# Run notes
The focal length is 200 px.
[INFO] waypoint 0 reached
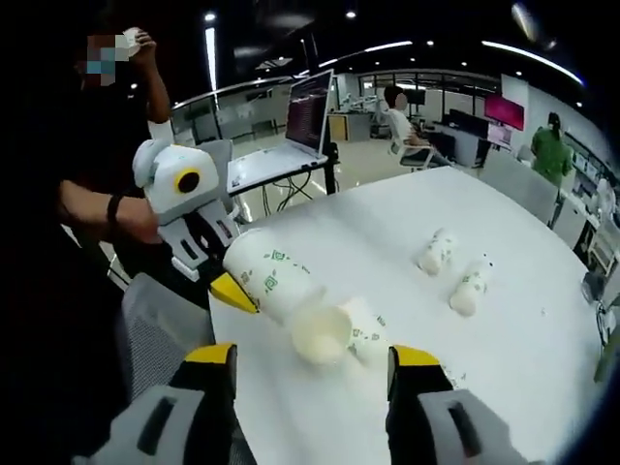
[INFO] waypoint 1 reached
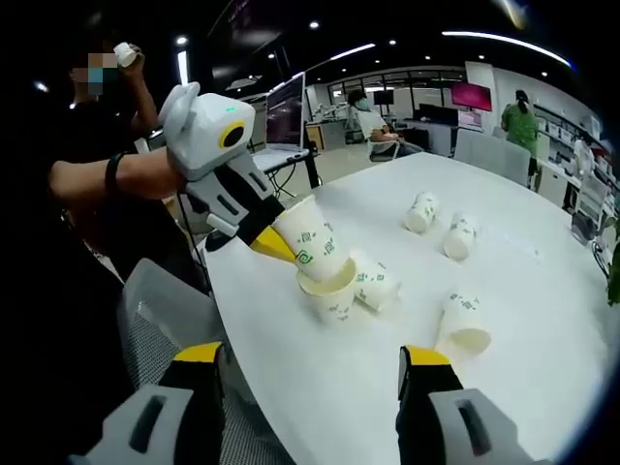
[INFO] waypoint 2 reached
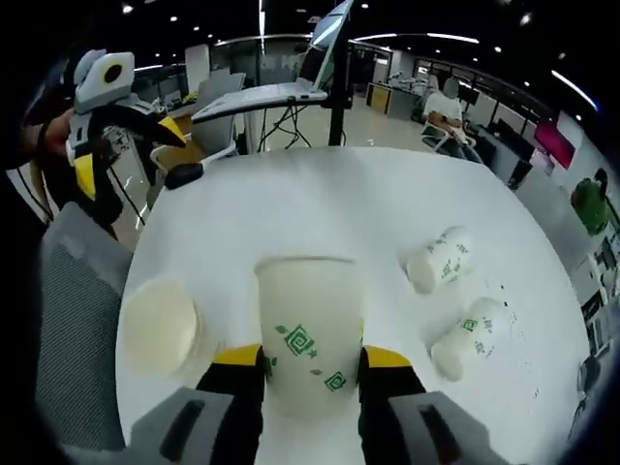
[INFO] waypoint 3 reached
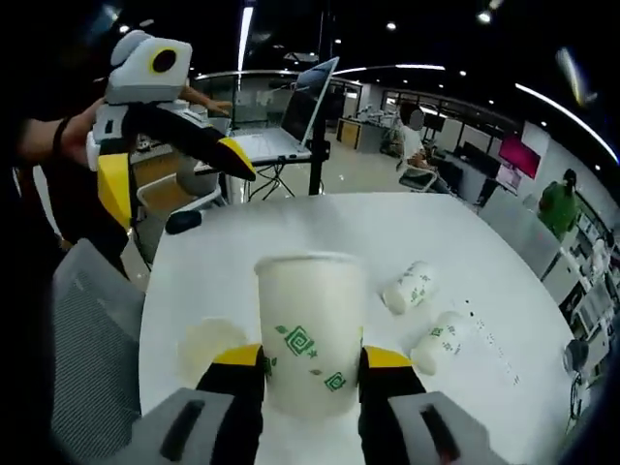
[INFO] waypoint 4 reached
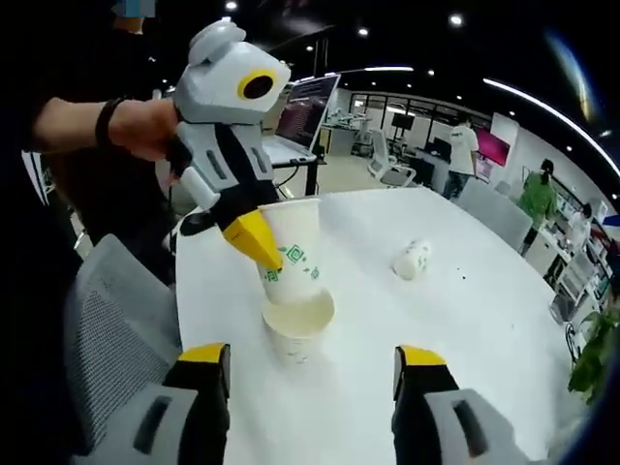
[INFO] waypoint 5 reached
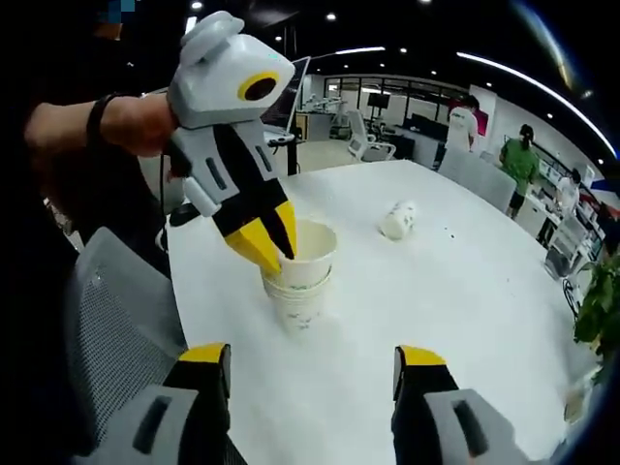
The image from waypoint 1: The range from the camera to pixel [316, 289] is 23 cm.
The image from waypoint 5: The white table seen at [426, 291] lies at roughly 31 cm from the camera.
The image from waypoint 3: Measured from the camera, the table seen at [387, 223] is 54 cm away.
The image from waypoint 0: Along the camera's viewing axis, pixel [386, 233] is 48 cm out.
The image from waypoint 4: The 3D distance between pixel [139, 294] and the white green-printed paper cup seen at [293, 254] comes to 27 cm.
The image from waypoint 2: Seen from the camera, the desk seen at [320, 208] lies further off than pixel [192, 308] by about 22 cm.
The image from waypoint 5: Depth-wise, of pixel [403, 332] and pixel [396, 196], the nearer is pixel [403, 332].
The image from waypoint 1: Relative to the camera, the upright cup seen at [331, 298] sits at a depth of 23 cm.
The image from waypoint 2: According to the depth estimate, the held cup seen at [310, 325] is 8 cm from the camera.
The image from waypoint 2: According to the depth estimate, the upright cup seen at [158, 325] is 10 cm from the camera.
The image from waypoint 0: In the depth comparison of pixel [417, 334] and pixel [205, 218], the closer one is pixel [205, 218].
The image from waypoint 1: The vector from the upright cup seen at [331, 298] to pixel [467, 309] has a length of 17 cm.
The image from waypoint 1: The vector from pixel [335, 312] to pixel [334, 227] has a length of 27 cm.
